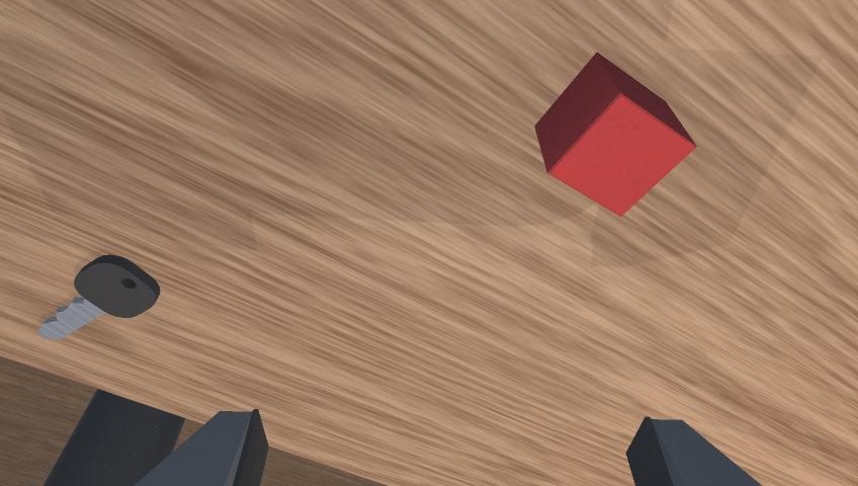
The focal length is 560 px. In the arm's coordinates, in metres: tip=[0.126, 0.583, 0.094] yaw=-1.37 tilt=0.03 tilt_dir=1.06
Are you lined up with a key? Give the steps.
Key: pixel (103, 295)
Going straight down, the gripper lands at: (448, 292)
Offset right in the picture ≈ -0.098 m
Offset up in the picture ≈ -0.004 m
Picture right, in the arm's axes = (cos(yaw), sin(yaw)) = (cos(-1.37), sin(-1.37)) = (0.199, -0.980)
Picture up, in the arm's axes = (-sin(yaw), cos(yaw)) = (0.980, 0.199)
Move = offset right × picture right + offset up × picture up = -0.098 × (0.199, -0.980) + (-0.004) × (0.980, 0.199) = (-0.023, 0.095) m
Goal = tip + move = (0.126, 0.583) + (-0.023, 0.095) = (0.103, 0.678) m
Length of the move = √((-0.023)² + 0.095²) = 0.098 m
Lined up (within 0.02 m)? 0.098 ≥ 0.02, so no
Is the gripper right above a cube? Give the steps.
Cube: pixel (611, 137)
Going straight down, the gripper lands at: (448, 292)
Offset right in the picture ≈ 0.026 m
Offset up in the picture ≈ 0.063 m
Picture right, in the arm's axes = (cos(yaw), sin(yaw)) = (cos(-1.37), sin(-1.37)) = (0.199, -0.980)
Picture up, in the arm's axes = (-sin(yaw), cos(yaw)) = (0.980, 0.199)
Move = offset right × picture right + offset up × picture up = 0.026 × (0.199, -0.980) + 0.063 × (0.980, 0.199) = (0.067, -0.013) m
Goal = tip + move = (0.126, 0.583) + (0.067, -0.013) = (0.193, 0.570) m
Length of the move = √(0.067² + (-0.013)²) = 0.068 m
Lined up (within 0.02 m)? 0.068 ≥ 0.02, so no
